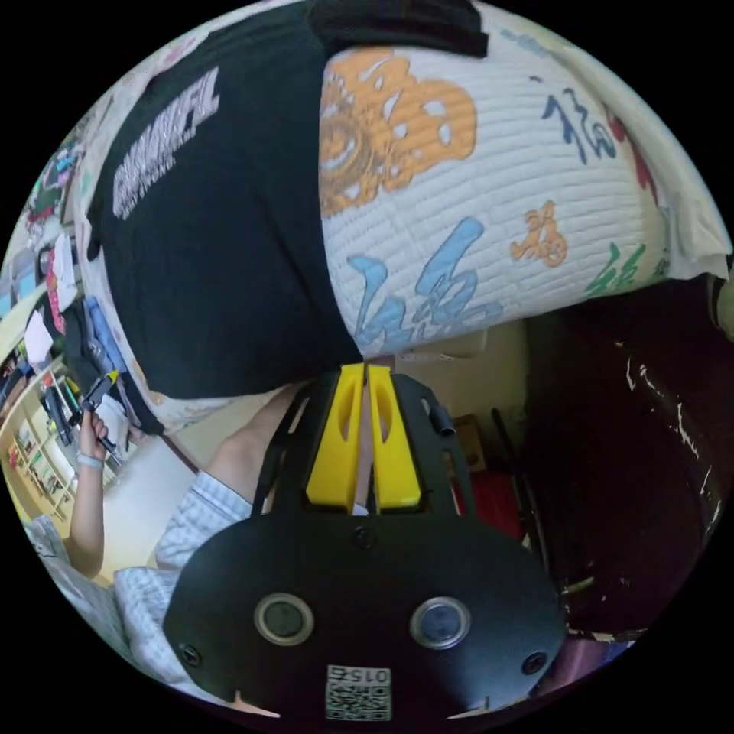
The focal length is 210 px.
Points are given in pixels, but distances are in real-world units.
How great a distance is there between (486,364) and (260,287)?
674mm

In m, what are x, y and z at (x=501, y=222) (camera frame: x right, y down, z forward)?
(0.091, -0.103, 0.110)

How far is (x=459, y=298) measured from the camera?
15.5 cm

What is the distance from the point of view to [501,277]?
137mm

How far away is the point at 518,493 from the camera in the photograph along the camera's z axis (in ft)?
1.60

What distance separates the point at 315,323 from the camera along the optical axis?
0.611 feet

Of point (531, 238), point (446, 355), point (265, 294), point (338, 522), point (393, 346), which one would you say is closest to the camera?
point (338, 522)

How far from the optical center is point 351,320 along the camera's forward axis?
0.18m

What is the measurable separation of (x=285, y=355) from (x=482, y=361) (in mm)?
620

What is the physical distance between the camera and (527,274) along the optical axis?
131 millimetres

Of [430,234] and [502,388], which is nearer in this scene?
[430,234]

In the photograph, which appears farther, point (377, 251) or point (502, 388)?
point (502, 388)

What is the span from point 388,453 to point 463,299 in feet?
0.45

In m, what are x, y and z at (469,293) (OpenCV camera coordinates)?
(0.078, -0.061, 0.150)

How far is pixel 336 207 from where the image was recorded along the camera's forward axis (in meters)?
0.13

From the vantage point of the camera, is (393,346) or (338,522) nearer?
(338,522)

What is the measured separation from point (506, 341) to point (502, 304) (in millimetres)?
540

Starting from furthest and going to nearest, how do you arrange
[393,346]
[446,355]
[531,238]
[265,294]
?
[446,355], [393,346], [265,294], [531,238]

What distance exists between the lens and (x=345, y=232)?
0.441 ft

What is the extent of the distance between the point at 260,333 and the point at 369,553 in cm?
20.5

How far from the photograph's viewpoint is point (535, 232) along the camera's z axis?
10.6cm

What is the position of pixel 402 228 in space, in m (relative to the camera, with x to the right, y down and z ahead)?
(0.023, -0.097, 0.126)

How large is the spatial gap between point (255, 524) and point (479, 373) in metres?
0.73
